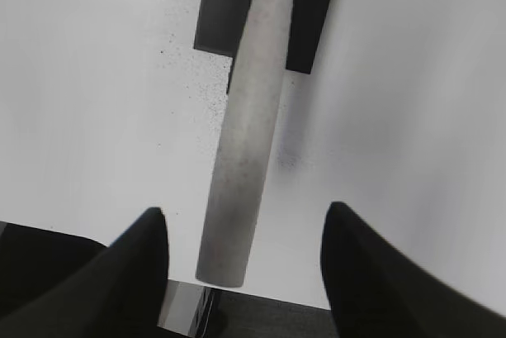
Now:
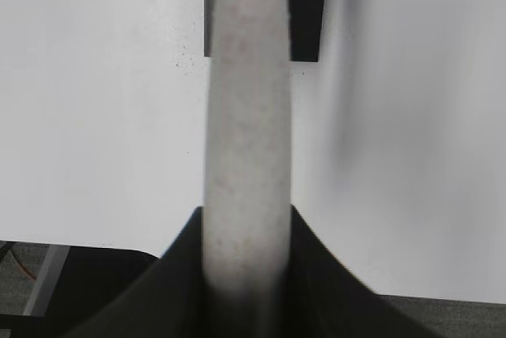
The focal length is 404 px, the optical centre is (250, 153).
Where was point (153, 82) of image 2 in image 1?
[132, 66]
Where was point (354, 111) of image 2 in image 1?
[338, 130]
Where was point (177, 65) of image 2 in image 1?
[161, 53]
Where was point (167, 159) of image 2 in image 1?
[135, 150]
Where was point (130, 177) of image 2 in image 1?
[92, 162]
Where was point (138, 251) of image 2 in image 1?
[90, 240]
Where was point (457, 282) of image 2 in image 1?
hidden
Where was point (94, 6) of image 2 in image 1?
out of view
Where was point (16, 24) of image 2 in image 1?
out of view
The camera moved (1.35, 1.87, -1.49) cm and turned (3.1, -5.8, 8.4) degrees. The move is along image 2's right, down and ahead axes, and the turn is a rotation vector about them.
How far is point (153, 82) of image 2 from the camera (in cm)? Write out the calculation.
Same point in image 1: (132, 66)
Lens distortion: small
With the camera's turn undone = (132, 66) rotated by (-3.1, 5.8, -8.4) degrees = (167, 105)
Parallax in y = 105 - 82 = 23 px
Pixels from centre = 105 - 153 = -48 px
Depth = (focal length * move down - pixels from centre * move ahead) / parallax = (404 * 1.87 - (-48) * (-1.49)) / 23 = (755.48 - 71.52) / 23 = 683.96 / 23 = 29.7 cm
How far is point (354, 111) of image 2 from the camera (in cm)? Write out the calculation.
Same point in image 1: (338, 130)
Lens distortion: small
With the camera's turn undone = (338, 130) rotated by (-3.1, 5.8, -8.4) degrees = (379, 136)
Parallax in x = 379 - 354 = 25 px
Pixels from centre = 379 - 250 = 129 px
Depth = (focal length * move right - pixels from centre * move ahead) / parallax = (404 * 1.35 - 129 * (-1.49)) / 25 = (545.4 - (-192.21)) / 25 = 737.61 / 25 = 29.5 cm
